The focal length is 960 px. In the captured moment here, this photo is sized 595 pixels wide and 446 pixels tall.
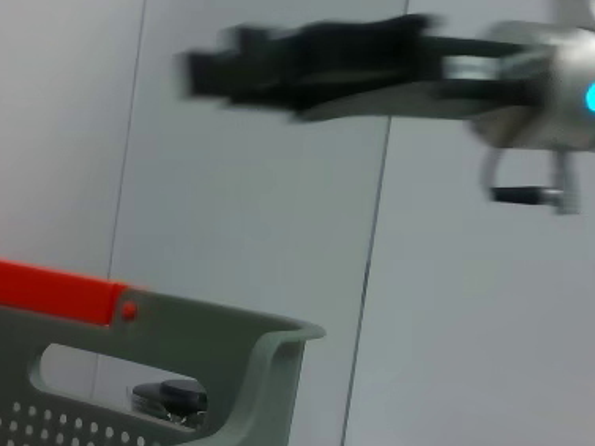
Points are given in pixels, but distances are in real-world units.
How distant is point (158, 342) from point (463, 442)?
54.3cm

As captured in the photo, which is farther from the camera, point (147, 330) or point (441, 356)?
point (441, 356)

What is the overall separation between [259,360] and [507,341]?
2.012 ft

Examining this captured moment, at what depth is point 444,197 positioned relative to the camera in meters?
0.957

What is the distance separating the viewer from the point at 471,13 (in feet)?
3.144

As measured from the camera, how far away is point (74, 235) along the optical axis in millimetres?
627

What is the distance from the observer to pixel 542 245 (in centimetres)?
91.3

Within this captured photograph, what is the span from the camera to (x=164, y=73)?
685 mm

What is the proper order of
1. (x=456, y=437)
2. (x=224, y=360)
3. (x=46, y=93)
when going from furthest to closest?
(x=456, y=437)
(x=46, y=93)
(x=224, y=360)

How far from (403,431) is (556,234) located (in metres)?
0.244

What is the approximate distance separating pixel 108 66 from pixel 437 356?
0.472 m

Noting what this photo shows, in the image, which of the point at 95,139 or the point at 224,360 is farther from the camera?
the point at 95,139

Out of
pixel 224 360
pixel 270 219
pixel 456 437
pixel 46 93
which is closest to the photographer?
pixel 224 360

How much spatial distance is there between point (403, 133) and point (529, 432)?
315 mm

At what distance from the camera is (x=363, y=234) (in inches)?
38.26

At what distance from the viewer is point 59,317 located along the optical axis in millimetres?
494

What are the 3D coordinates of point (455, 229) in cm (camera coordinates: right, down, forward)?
(15.4, 0.6, 95.0)

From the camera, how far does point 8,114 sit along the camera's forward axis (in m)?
0.570

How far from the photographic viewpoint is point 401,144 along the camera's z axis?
3.214 feet

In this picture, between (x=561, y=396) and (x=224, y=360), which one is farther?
(x=561, y=396)

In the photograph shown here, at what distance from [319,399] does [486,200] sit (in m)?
0.251

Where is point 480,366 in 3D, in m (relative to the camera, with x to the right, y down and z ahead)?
(0.175, 0.138, 0.930)

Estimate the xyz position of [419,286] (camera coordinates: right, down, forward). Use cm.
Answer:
(12.1, 6.3, 96.2)
